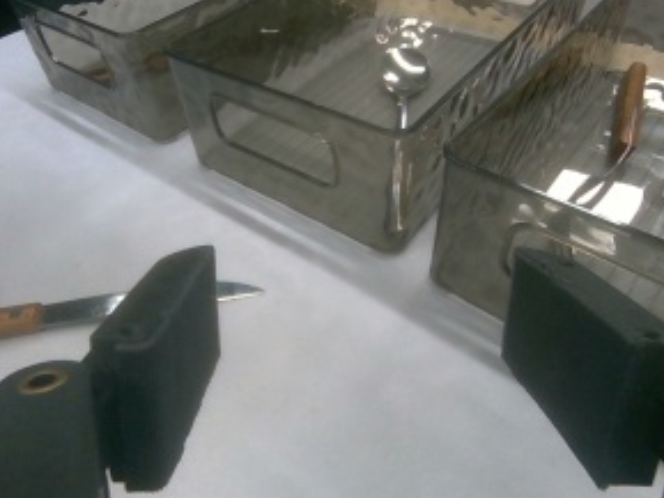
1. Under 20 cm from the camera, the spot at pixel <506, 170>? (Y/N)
N
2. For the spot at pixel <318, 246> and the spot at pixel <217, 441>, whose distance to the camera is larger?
the spot at pixel <318, 246>
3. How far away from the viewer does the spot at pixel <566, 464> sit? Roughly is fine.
approximately 19 cm
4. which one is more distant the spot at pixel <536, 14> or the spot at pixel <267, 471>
the spot at pixel <536, 14>
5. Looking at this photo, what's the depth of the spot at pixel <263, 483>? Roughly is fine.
approximately 19 cm
